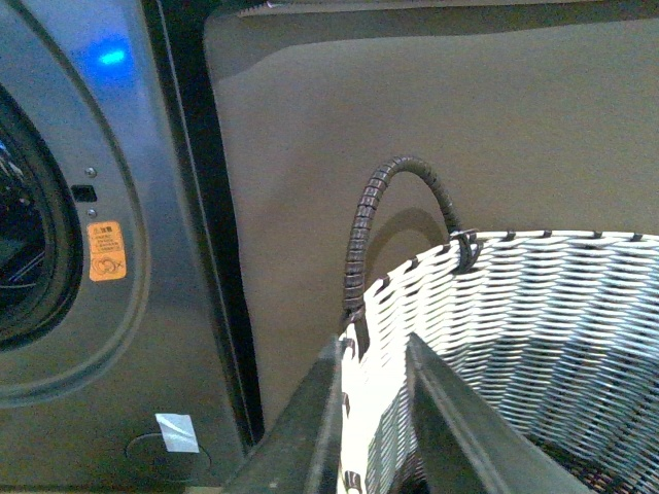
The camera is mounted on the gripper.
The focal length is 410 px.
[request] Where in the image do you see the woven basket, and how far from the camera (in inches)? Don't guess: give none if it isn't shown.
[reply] 536,310, 15 in
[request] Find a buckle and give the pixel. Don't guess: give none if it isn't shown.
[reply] none
